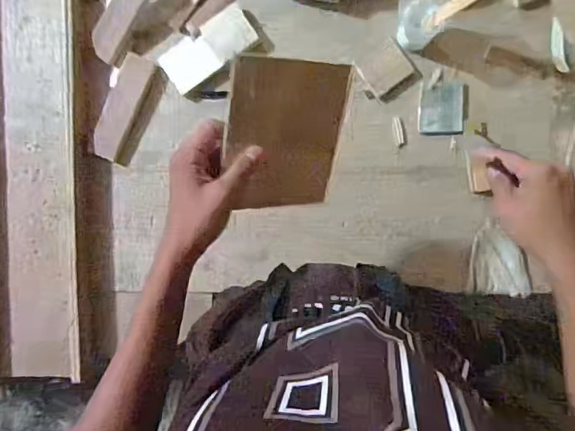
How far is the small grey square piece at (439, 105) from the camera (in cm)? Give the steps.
Opposite edges: (442, 82), (442, 135)
Real size ≈ 7.4 cm
Size in the image = 135 - 82 = 53 px
Focal length ≈ 470 px
Distance from the camera = focal length * real size / size in the image = 470 * 7.4 / 53 = 65.6 cm
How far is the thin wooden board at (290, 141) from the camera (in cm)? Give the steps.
Opposite edges: (287, 58), (287, 205)
Real size ≈ 15.0 cm
Size in the image = 205 - 58 = 147 px
Distance from the camera = focal length * real size / size in the image = 470 * 15.0 / 147 = 48.0 cm
